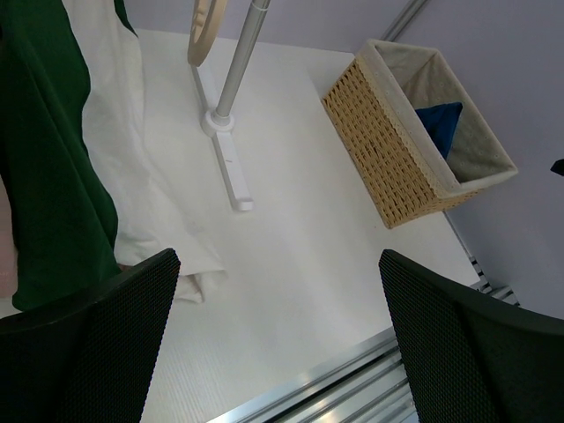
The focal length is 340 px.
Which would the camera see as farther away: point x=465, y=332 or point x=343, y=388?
Point x=343, y=388.
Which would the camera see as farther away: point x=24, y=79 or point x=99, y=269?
Point x=99, y=269.
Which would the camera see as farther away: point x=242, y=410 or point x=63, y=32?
Point x=242, y=410.
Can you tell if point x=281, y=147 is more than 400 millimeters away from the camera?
Yep.
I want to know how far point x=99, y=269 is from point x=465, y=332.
Roughly 293 millimeters.
